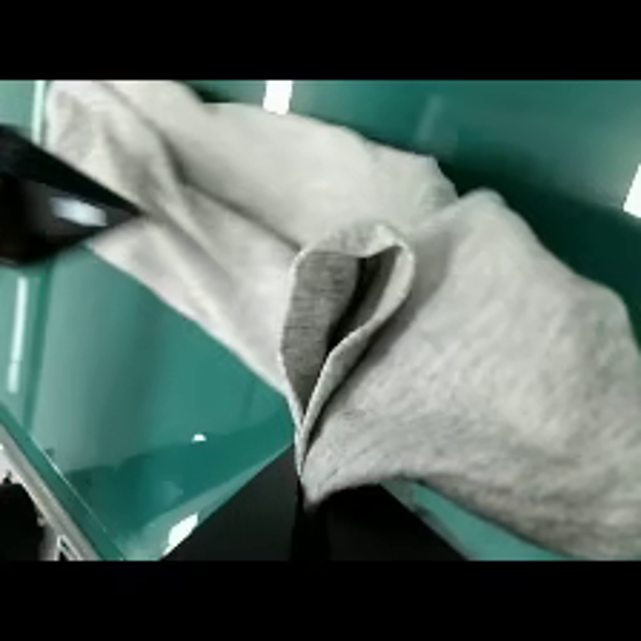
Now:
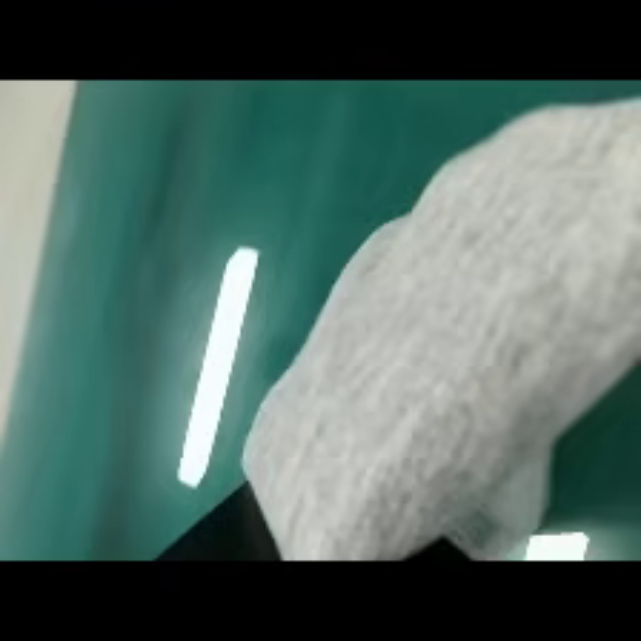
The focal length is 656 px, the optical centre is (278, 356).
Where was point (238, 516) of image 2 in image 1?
on the gripper
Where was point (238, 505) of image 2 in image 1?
on the gripper
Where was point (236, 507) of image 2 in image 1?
on the gripper
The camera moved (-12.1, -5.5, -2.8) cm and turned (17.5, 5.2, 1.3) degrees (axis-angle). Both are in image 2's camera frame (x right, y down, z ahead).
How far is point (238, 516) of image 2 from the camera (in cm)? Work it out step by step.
Match in image 1: it moves with the camera, so can't triangulate
Estimated depth ≈ 11.9 cm
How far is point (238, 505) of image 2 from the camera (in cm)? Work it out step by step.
Match in image 1: it moves with the camera, so can't triangulate
Estimated depth ≈ 12.4 cm
